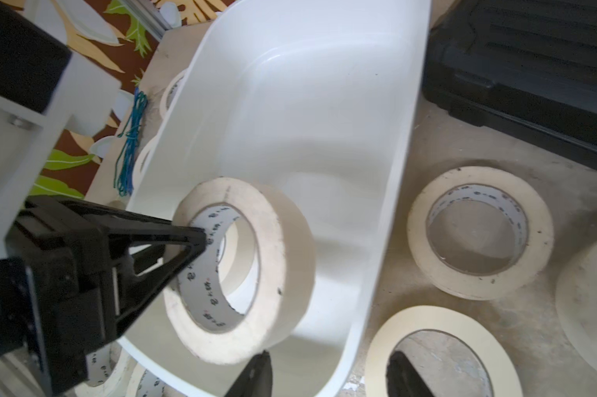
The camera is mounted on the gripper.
1. The roll at pixel (487, 185) — how far ahead of the fingertips along the approach axis? No need to be exact.
17 cm along the approach axis.
2. Is the art tape at pixel (224, 336) positioned less than 6.3 cm from the arm's fingertips? Reply YES or NO.
NO
3. Left/right offset of the roll at pixel (487, 185) with respect to the end effector? No need to be exact.
Maybe 15 cm right.
